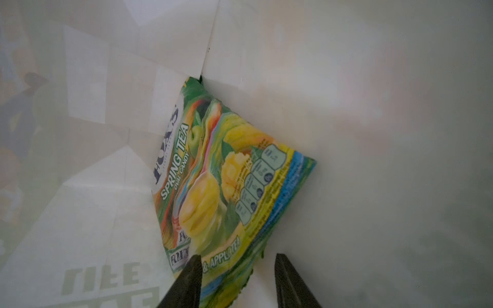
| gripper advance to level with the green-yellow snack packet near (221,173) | 1.1 inches |
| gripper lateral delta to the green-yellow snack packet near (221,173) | 0.3 inches to the left |
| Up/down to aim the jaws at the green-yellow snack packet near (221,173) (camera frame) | Up |
